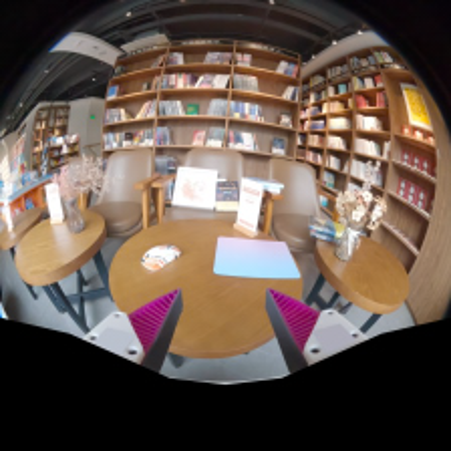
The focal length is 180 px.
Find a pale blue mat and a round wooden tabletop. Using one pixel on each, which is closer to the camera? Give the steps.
Pale blue mat: at (256, 258), depth ≈ 55.3 cm
Round wooden tabletop: at (212, 303), depth ≈ 38.2 cm
Comparison: 38.2 < 55.3
Closer: round wooden tabletop
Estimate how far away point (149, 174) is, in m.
1.183
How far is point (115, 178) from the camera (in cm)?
115.7
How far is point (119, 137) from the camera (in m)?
1.781
